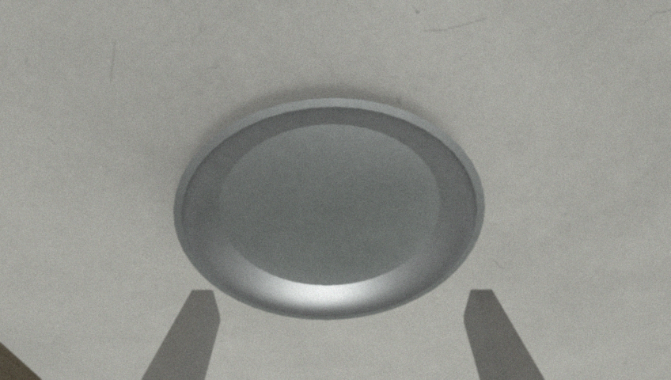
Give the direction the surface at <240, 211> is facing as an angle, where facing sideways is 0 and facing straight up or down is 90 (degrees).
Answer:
roughly 90°
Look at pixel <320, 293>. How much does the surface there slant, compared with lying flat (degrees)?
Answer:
roughly 31°
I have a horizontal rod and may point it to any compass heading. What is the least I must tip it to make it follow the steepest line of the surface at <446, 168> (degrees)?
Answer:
roughly 34°
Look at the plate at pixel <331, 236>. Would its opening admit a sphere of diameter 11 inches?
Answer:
no
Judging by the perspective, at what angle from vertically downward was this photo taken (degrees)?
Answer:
roughly 40°
